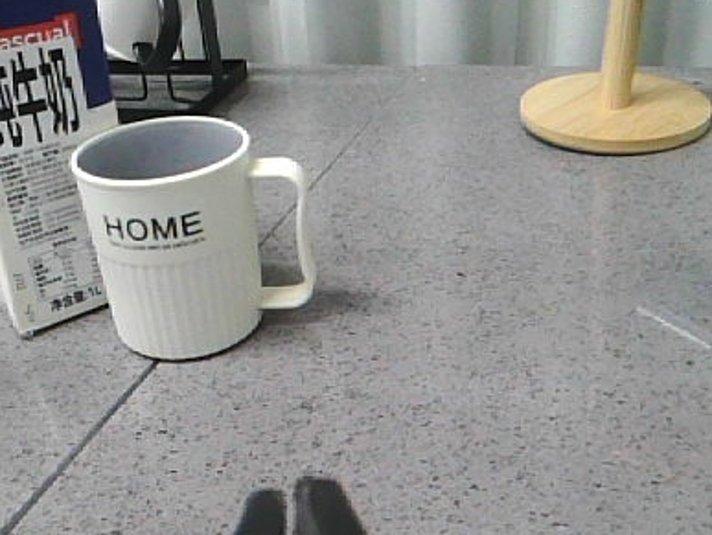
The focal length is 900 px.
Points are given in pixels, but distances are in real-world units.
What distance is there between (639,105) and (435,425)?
36.3 centimetres

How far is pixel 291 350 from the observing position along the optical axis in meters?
0.43

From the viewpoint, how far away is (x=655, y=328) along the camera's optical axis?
0.43 m

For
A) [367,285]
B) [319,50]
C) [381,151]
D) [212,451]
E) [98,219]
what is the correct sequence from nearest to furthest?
[212,451]
[98,219]
[367,285]
[381,151]
[319,50]

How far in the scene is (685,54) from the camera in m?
0.78

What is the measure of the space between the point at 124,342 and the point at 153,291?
0.05 metres

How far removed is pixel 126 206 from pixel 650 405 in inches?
9.28

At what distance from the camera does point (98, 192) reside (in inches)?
15.24

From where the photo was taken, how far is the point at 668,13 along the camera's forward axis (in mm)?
771

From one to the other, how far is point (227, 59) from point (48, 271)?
406 millimetres

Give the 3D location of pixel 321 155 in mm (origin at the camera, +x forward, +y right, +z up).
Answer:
(645, -25, 79)

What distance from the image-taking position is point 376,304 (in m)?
0.47

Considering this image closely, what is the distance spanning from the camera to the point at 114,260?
0.41 meters

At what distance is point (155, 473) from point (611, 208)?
1.042 feet

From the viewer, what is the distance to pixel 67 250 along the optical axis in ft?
1.47

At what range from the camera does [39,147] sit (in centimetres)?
41.7

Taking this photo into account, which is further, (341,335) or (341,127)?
(341,127)

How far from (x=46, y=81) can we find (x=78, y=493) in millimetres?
185

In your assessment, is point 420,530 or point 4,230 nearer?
point 420,530

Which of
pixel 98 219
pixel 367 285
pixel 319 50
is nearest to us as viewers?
pixel 98 219

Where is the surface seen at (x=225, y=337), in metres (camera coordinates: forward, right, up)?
(0.432, -0.063, -0.034)

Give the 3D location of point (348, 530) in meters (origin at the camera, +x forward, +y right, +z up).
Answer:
(0.099, -0.001, -0.029)
